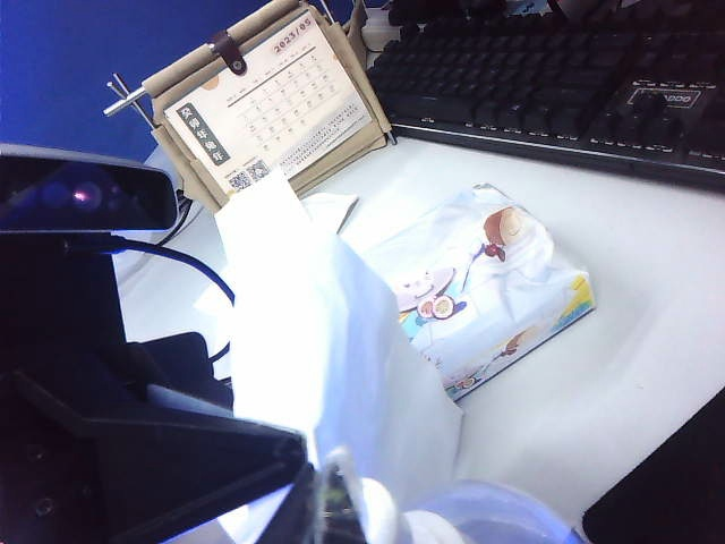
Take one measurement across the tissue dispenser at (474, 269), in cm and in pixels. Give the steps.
True span ~ 9.7 cm
Edge pixels: (434, 209), (528, 351)
Span in pixels = sqrt((528 - 434)**2 + (351 - 209)**2) = 170 px
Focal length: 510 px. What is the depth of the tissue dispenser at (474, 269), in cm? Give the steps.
Depth = focal length * true span / span in pixels = 510 * 9.7 / 170 = 29.1 cm
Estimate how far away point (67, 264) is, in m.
0.171
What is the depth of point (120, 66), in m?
0.608
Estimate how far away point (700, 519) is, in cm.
21.5
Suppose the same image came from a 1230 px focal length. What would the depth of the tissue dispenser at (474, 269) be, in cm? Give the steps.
Depth = focal length * true span / span in pixels = 1230 * 9.7 / 170 = 70.2 cm
